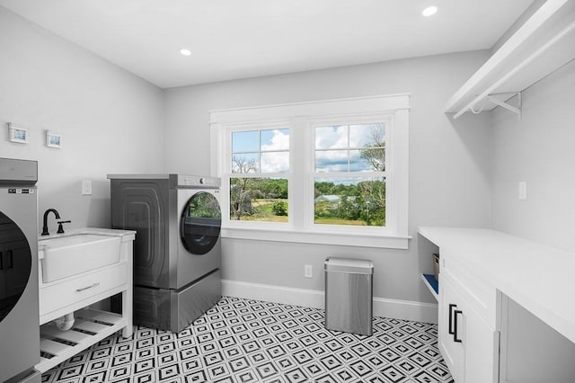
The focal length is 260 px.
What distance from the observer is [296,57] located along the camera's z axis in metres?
2.46

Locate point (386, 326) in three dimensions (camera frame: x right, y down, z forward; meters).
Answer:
(0.89, 1.22, 2.34)

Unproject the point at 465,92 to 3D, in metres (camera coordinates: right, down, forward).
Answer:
(1.25, -0.70, 1.83)

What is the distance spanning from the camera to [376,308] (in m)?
2.54

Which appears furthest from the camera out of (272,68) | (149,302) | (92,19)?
(272,68)

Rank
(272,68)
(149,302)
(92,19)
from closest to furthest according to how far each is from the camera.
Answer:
(92,19)
(149,302)
(272,68)

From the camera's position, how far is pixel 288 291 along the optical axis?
2.78 meters

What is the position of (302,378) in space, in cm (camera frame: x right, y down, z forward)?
(10, 122, 170)

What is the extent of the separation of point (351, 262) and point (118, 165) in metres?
2.51

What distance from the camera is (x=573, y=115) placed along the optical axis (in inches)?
55.1

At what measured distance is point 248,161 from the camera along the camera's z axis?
3064mm

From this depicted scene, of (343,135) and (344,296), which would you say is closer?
(344,296)

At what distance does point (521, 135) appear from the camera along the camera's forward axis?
1852 mm

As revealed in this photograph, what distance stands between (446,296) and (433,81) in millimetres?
1848

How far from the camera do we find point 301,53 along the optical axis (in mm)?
2381

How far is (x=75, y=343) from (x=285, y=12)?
106 inches

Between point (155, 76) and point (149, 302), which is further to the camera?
point (155, 76)

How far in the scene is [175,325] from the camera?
220 centimetres

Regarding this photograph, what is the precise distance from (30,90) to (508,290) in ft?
10.1

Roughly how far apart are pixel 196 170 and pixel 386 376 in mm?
2678

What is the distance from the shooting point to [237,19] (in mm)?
1919

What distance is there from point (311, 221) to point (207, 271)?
1187mm
